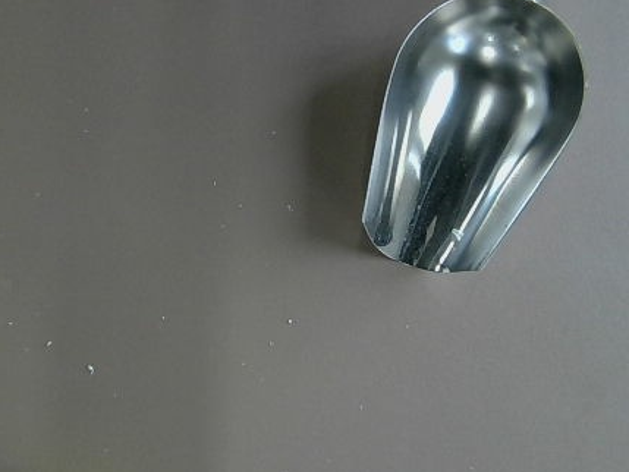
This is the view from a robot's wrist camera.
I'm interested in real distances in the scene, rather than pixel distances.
Between pixel (464, 214) and pixel (532, 293), the distance is 6.3 cm.
Looking through the camera, pixel (537, 320) is about 38.0 cm away.
Seen from the camera, pixel (532, 293) lies at a depth of 38.0 cm.
From where the picture was taken, pixel (408, 337) is about 38.0 cm away.
The direct distance between pixel (537, 320) and pixel (408, 337) works out to 7.2 cm.
In camera coordinates, pixel (598, 40) has a depth of 37.7 cm.
